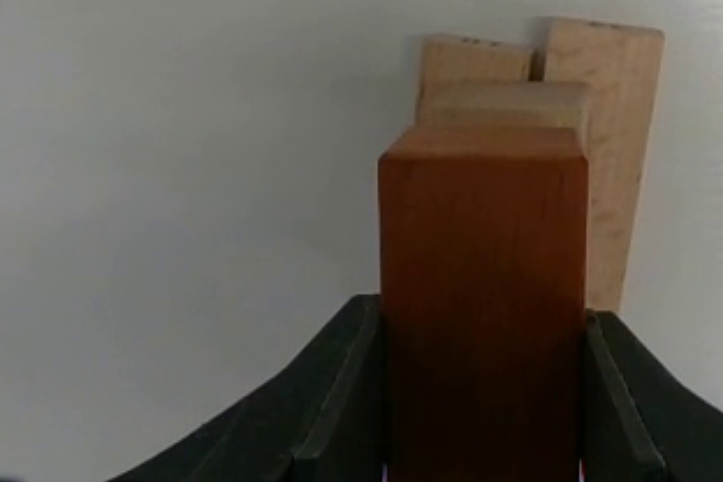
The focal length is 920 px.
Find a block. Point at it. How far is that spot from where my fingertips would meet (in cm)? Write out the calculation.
Where the fingertips would meet: at (479, 327), depth ≈ 14.9 cm
Block: at (483, 205), depth ≈ 12.5 cm
Forward = object depth − fingertip depth = 12.5 − 14.9 = -2.4 cm
Right of the fingertips ≈ 0.1 cm
Down from the fingertips ≈ -2.0 cm
Distance = √(forward² + right² + down²) = √((-2.4)² + 0.1² + (-2.0)²) = 3.1 cm
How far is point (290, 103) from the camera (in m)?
0.224
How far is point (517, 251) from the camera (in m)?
0.126
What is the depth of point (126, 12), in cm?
22.4
